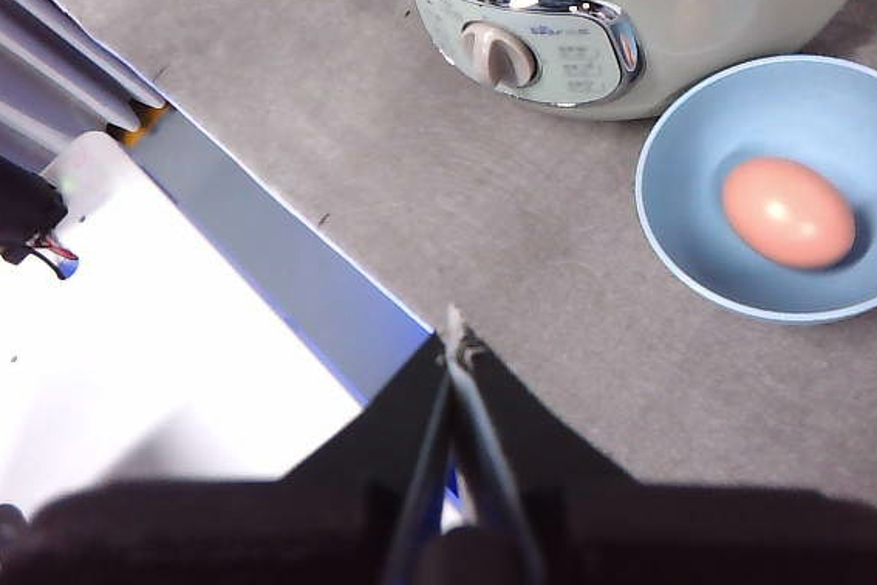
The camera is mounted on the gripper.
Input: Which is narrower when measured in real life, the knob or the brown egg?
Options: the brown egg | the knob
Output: the knob
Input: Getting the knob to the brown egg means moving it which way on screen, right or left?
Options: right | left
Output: right
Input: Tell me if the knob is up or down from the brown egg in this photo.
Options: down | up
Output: up
